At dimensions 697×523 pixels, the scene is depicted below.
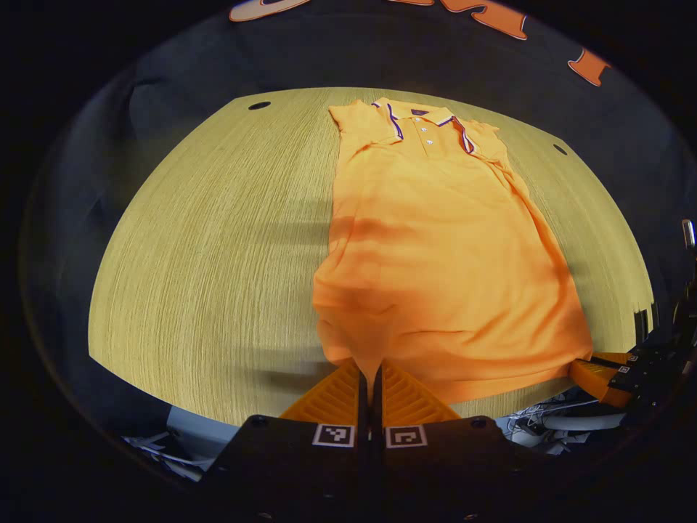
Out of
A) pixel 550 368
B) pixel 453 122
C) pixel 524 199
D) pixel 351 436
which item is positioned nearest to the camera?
pixel 351 436

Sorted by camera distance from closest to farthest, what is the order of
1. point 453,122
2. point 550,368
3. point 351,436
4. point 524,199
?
point 351,436, point 550,368, point 524,199, point 453,122

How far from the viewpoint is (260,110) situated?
16.44 inches

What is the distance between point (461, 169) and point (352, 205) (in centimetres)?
18.4

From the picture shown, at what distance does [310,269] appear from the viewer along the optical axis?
0.216 metres

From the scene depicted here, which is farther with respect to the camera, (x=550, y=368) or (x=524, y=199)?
(x=524, y=199)

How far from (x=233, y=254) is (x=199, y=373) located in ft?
0.465

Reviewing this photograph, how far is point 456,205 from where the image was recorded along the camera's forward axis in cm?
25.0

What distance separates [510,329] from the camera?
6.73 inches

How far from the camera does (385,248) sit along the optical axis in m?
0.218

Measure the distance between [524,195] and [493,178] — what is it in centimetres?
5.7

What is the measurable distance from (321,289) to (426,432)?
15.6cm

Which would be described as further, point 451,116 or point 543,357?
point 451,116

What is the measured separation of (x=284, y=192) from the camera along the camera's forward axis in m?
0.265

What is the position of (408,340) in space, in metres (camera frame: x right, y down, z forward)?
(0.048, 0.072, 0.173)

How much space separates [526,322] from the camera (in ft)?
0.567

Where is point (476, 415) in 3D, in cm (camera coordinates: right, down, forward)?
(11.2, 15.9, 14.2)

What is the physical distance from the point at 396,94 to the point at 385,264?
23.37 inches

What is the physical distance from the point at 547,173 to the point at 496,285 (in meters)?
0.366

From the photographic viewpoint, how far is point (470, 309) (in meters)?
0.185

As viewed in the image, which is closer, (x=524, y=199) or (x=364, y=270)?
(x=364, y=270)

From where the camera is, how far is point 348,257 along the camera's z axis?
0.214 metres

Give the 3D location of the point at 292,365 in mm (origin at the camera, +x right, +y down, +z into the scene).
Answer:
(-48, 98, 173)
